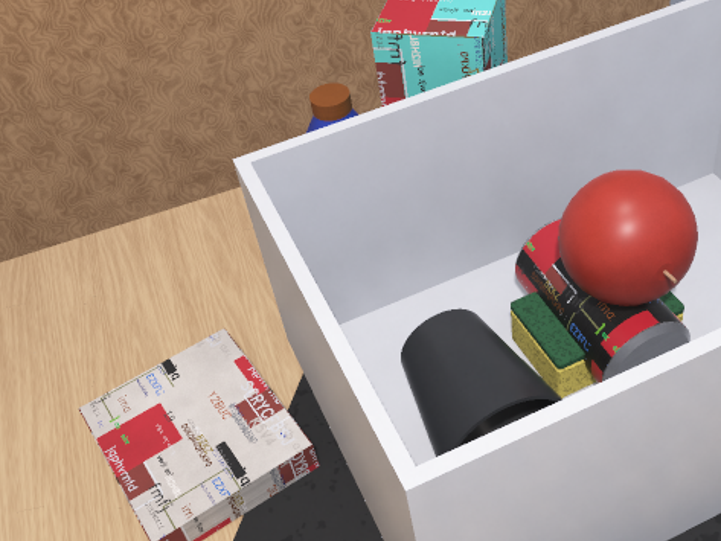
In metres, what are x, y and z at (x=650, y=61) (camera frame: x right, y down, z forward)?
(0.204, -0.147, 0.642)

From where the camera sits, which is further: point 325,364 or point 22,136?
point 22,136

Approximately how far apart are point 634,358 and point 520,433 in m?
0.19

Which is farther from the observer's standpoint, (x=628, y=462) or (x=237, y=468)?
(x=237, y=468)

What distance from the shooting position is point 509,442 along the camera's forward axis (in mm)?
402

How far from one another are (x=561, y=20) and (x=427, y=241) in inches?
21.13

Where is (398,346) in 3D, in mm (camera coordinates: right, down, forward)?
(27, 55, 668)

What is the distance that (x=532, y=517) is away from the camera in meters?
0.45

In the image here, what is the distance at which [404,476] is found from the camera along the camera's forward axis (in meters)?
0.40

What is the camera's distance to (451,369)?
549 millimetres

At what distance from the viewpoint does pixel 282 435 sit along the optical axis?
1.969 ft

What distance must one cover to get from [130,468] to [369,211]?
0.23 meters

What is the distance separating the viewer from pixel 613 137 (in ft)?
2.22

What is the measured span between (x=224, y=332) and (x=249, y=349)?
31 mm

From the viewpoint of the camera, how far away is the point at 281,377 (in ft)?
2.20

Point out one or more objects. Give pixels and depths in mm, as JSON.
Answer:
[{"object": "box", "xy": [197, 442], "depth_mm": 606}, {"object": "cup", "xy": [468, 380], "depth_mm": 538}]

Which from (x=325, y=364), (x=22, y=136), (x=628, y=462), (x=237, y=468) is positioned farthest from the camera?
(x=22, y=136)

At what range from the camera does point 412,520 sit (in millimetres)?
411
